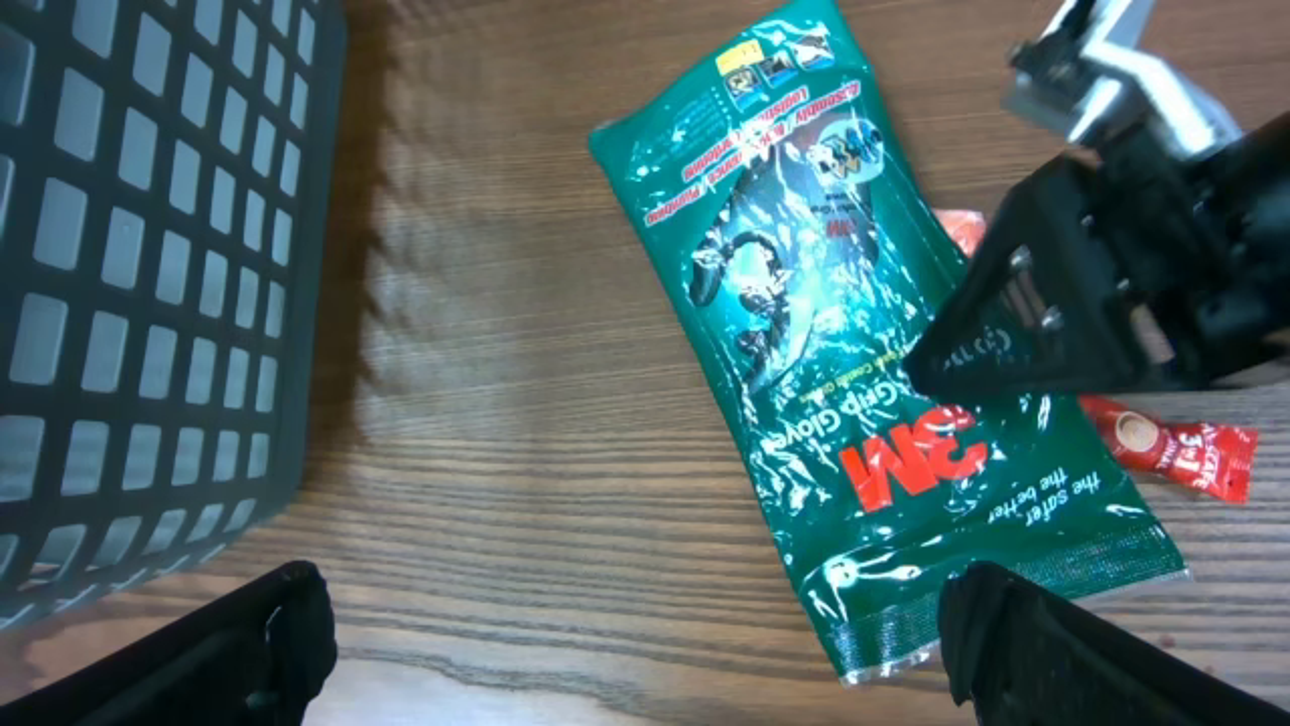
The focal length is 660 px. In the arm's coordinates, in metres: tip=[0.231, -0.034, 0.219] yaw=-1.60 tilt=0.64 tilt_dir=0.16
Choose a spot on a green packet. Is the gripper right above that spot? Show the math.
Green packet: pixel (912, 487)
Spot straight below the gripper: (710, 514)
Offset right in the picture ≈ 0.087 m
Offset up in the picture ≈ 0.015 m
Picture right, in the arm's axes = (cos(yaw), sin(yaw)) = (cos(-1.60), sin(-1.60)) = (-0.029, -1.000)
Picture up, in the arm's axes = (-sin(yaw), cos(yaw)) = (1.000, -0.029)
Move = offset right × picture right + offset up × picture up = 0.087 × (-0.029, -1.000) + 0.015 × (1.000, -0.029) = (0.012, -0.087) m
Target = tip + move = (0.231, -0.034) + (0.012, -0.087) = (0.243, -0.121) m
Distance to move = √(0.012² + (-0.087)²) = 0.088 m
Lined up (within 0.02 m)? 0.088 ≥ 0.02, so no
